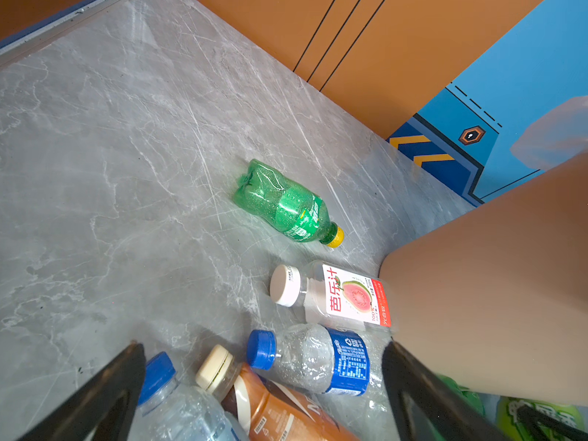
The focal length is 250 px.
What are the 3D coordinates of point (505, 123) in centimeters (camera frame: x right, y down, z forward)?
(44.4, -19.4, 58.3)

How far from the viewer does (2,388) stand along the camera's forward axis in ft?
0.480

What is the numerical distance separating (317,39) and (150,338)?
55.5cm

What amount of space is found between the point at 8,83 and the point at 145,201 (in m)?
0.179

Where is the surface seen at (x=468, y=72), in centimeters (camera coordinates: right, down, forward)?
(33.1, -26.8, 51.7)

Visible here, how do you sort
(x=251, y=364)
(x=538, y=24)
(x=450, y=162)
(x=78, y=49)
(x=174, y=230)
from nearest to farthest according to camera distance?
(x=251, y=364) < (x=174, y=230) < (x=78, y=49) < (x=538, y=24) < (x=450, y=162)

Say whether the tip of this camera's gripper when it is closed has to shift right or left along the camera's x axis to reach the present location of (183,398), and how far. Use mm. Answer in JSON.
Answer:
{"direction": "left", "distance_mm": 66}

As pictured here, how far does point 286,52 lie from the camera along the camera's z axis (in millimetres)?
523

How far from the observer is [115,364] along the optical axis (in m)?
0.074

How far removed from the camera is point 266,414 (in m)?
0.196

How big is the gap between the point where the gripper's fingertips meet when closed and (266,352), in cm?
14.2

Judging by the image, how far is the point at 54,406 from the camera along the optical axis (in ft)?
0.517

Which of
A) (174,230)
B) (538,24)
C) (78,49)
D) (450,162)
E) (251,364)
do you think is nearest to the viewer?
(251,364)

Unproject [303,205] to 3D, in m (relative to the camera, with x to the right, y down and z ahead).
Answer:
(0.008, -0.016, 0.296)

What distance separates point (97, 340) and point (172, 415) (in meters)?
0.087

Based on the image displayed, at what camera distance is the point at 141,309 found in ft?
0.688

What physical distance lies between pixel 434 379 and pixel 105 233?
0.860ft

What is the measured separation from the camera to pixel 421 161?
68.0 cm

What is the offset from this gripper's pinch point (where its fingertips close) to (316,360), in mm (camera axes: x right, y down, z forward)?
(31, 69, 136)

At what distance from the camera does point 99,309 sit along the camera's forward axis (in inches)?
7.57

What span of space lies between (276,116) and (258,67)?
119 millimetres

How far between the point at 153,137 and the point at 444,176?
70.3cm

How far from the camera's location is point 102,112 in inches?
10.34

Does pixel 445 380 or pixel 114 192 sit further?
pixel 445 380

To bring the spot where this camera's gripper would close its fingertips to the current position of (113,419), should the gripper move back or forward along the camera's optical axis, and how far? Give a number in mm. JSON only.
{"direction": "back", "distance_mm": 26}

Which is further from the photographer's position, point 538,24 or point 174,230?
point 538,24

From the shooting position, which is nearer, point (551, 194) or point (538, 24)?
point (551, 194)
